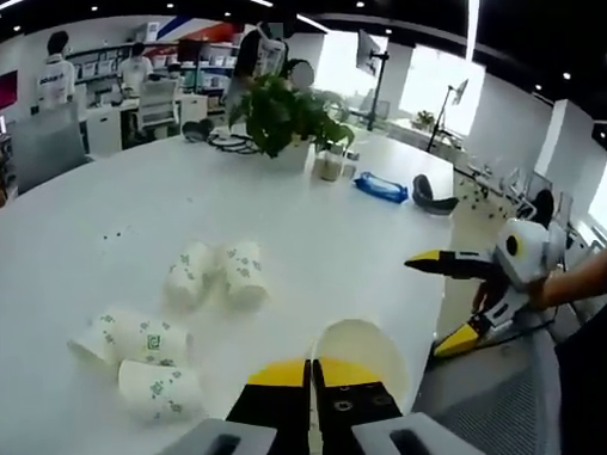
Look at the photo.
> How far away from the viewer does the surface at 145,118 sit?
220 centimetres
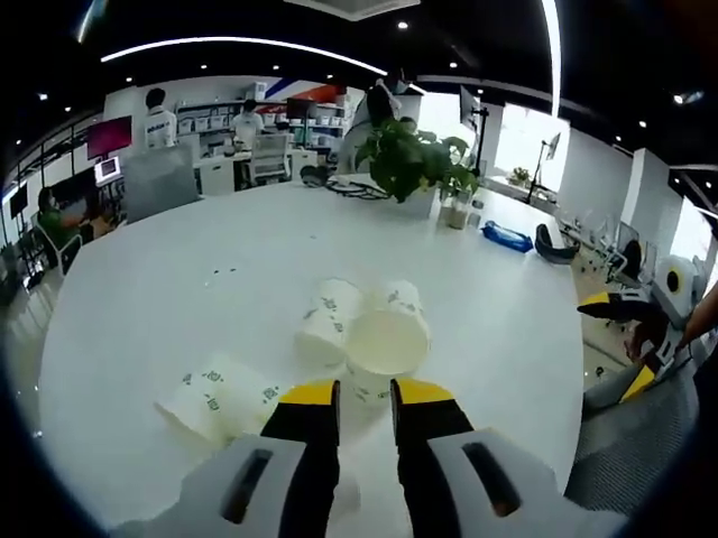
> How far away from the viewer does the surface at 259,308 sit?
31 centimetres
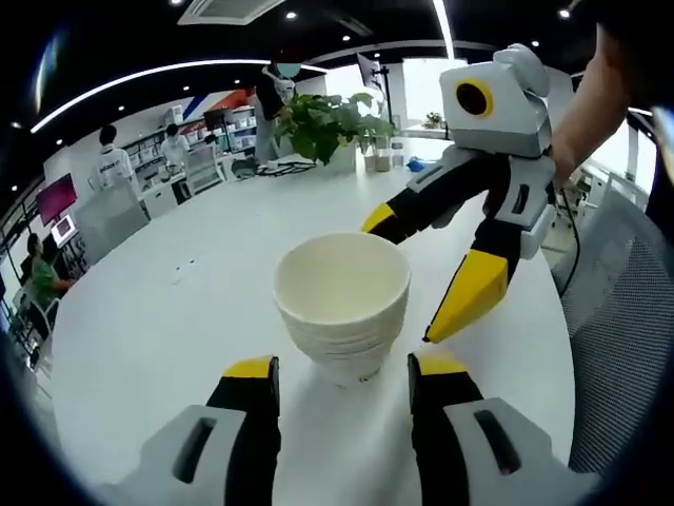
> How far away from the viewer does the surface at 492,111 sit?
9 centimetres
